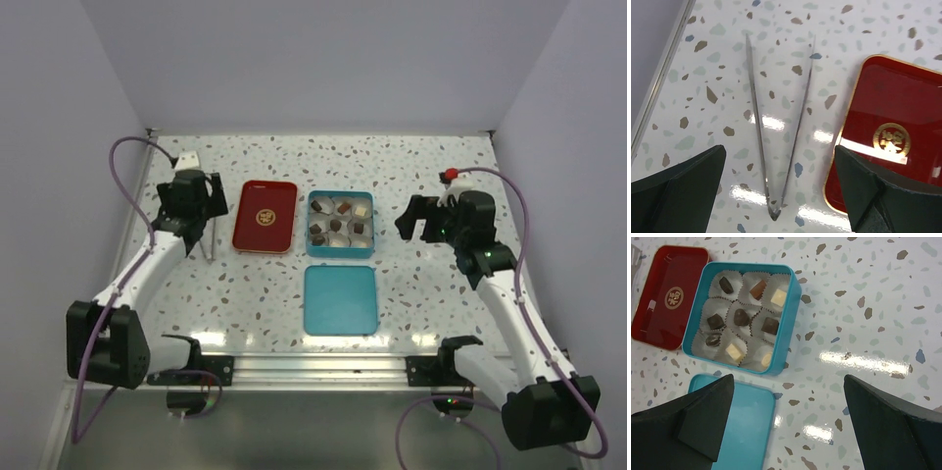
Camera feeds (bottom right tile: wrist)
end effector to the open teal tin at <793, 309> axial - 0.19 m.
